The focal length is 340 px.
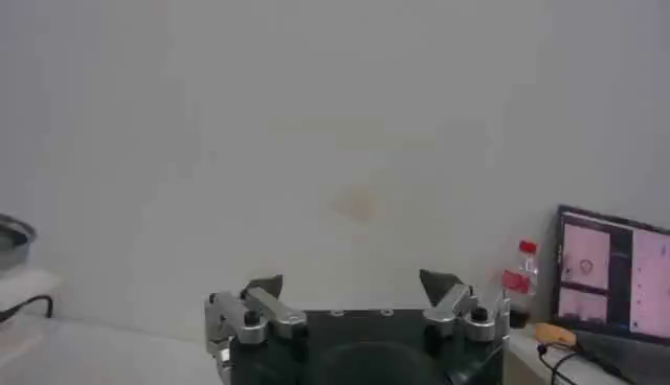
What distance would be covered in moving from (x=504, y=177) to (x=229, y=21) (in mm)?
602

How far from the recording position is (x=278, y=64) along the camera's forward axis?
61.9 cm

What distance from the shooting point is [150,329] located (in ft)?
2.021

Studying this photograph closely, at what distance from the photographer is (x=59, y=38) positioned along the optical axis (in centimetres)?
57.1

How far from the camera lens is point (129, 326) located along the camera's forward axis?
24.07 inches

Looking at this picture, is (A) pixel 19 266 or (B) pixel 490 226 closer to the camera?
(A) pixel 19 266

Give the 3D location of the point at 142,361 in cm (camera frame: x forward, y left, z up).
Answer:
(51.6, 29.8, -25.1)

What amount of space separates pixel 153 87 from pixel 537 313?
858 mm

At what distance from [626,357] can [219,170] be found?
2.575 ft

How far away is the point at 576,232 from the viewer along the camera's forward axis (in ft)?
2.269

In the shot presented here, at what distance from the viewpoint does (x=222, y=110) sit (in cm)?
61.1

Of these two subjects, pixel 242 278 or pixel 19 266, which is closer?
pixel 19 266

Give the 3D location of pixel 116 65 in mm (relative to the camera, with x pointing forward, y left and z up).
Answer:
(584, 383, 229)

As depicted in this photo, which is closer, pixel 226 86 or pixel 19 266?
pixel 19 266

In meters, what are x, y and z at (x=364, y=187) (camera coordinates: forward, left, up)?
(0.653, -0.052, 0.019)

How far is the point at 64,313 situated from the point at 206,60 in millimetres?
514

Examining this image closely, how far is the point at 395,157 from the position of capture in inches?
25.85

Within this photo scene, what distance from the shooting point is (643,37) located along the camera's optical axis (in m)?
0.712

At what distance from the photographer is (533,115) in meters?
0.689

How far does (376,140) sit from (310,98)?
0.145 metres

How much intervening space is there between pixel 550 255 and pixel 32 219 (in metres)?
0.992
